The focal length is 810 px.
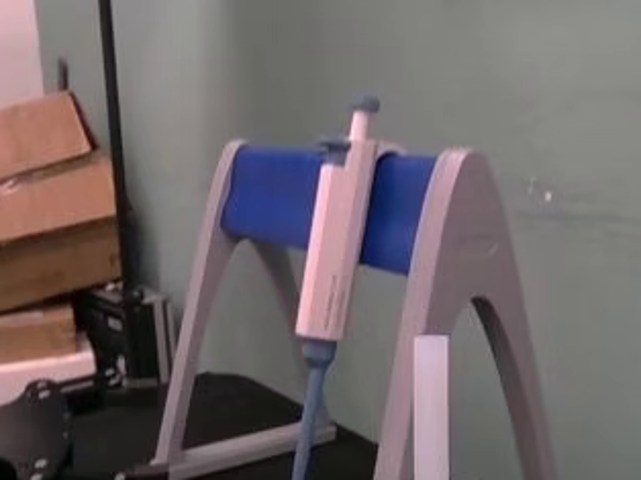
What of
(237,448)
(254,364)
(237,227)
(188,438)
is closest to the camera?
(237,227)

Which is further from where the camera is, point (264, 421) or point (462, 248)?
point (264, 421)

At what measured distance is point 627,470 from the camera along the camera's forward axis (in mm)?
816

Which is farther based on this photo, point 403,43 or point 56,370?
point 56,370

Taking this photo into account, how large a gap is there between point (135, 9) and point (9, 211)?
1.710 feet

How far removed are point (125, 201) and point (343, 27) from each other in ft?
1.496

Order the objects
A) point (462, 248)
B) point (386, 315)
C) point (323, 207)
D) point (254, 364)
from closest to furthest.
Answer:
point (462, 248)
point (323, 207)
point (386, 315)
point (254, 364)

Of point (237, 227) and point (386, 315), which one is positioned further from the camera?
point (386, 315)

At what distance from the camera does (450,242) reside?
0.423 m

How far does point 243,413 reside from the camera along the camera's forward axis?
0.820m

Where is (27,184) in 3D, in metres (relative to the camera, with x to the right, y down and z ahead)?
(-0.642, -0.123, 1.816)

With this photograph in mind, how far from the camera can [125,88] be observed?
1.923 metres

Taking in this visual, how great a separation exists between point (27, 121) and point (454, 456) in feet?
4.175

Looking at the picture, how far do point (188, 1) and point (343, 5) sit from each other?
53.2cm

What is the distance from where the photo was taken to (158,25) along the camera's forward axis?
1705 millimetres

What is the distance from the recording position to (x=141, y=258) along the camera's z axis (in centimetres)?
198.5

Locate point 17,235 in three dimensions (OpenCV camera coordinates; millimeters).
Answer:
(-654, -10, 1789)

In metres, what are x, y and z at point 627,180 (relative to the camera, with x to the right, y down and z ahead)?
(0.301, -0.058, 0.767)

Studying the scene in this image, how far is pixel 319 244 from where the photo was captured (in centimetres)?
47.3

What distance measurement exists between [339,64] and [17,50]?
1.751 metres

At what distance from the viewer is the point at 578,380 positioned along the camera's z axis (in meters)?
0.857

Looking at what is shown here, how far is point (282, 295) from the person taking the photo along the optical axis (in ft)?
2.297

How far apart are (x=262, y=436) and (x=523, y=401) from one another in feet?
1.017
